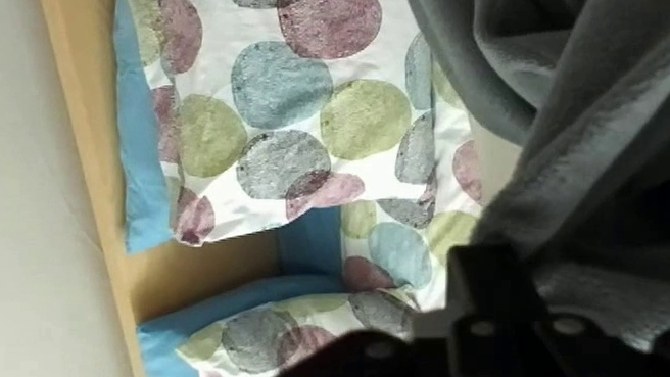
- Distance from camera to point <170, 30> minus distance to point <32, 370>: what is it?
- About -0.22 metres.
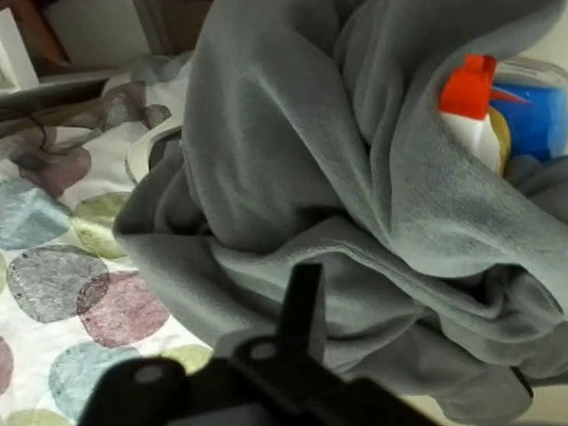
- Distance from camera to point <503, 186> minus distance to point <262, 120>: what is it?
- About -0.11 metres.
